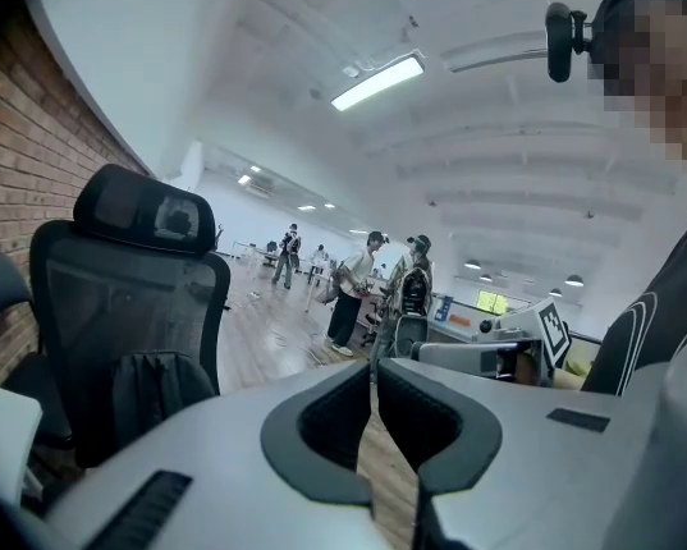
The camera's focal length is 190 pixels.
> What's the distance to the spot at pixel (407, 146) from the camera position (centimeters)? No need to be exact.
280 centimeters
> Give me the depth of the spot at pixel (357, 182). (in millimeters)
3549 millimeters
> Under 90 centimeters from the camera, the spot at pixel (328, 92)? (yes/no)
no
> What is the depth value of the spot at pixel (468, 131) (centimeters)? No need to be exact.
192 centimeters
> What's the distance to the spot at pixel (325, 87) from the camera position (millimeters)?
1668 millimeters
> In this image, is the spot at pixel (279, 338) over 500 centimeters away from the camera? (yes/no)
no
